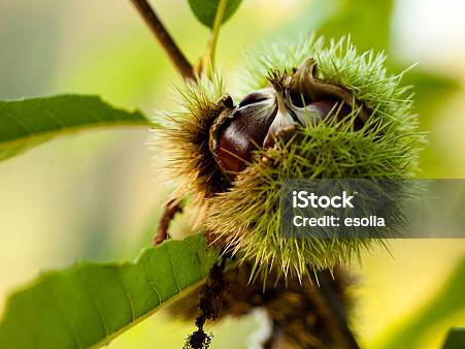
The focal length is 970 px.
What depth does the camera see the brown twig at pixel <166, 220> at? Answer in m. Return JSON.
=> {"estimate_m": 0.273}
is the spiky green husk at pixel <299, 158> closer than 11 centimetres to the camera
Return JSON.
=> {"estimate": false}
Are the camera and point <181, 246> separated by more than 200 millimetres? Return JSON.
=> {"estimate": true}
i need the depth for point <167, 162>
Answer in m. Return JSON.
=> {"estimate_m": 0.266}
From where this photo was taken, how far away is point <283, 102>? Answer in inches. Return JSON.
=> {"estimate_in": 9.7}
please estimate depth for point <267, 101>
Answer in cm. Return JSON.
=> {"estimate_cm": 25.2}
